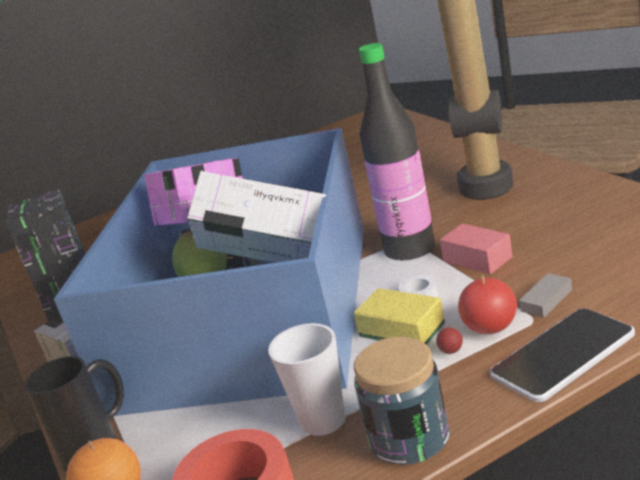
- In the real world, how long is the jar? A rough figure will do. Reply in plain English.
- About 0.12 m.
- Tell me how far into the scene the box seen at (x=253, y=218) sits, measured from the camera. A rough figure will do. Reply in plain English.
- The camera is 1.00 m from the box seen at (x=253, y=218).
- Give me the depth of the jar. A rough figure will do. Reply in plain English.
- The depth is 0.78 m.
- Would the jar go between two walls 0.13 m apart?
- Yes
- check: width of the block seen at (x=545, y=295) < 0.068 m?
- Yes
